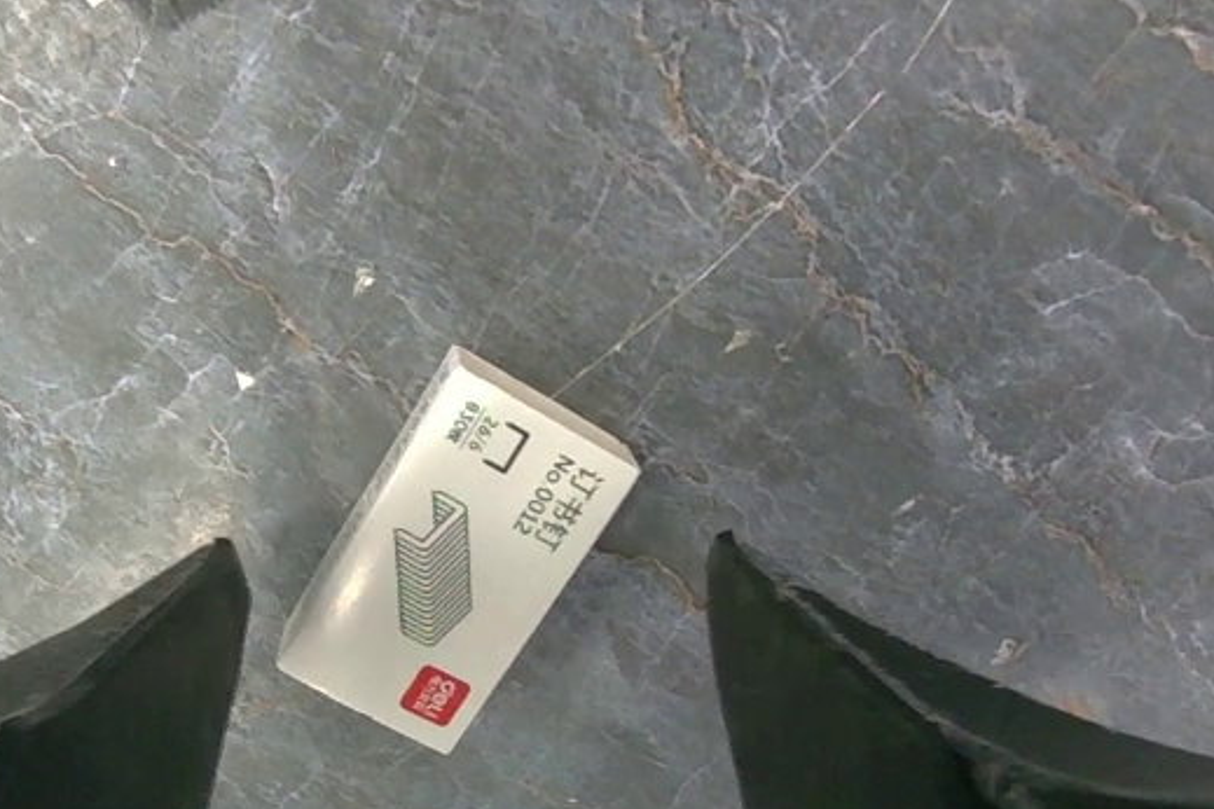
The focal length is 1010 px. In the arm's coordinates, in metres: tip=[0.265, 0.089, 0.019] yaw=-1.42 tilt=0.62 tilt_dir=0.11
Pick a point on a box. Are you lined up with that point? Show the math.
Box: at (499, 487)
Going straight down, the gripper lands at: (473, 563)
Error right in the picture ≈ 0.003 m
Error up in the picture ≈ 0.013 m
Picture right, in the arm's axes = (cos(yaw), sin(yaw)) = (cos(-1.42), sin(-1.42)) = (0.150, -0.989)
Picture up, in the arm's axes = (-sin(yaw), cos(yaw)) = (0.989, 0.150)
Move = error right × picture right + error up × picture up = 0.003 × (0.150, -0.989) + 0.013 × (0.989, 0.150) = (0.013, -0.001) m
Goal = tip + move = (0.265, 0.089) + (0.013, -0.001) = (0.278, 0.088) m
Length of the move = √(0.013² + (-0.001)²) = 0.013 m
Lined up (within 0.02 m)? 0.013 < 0.02, so yes
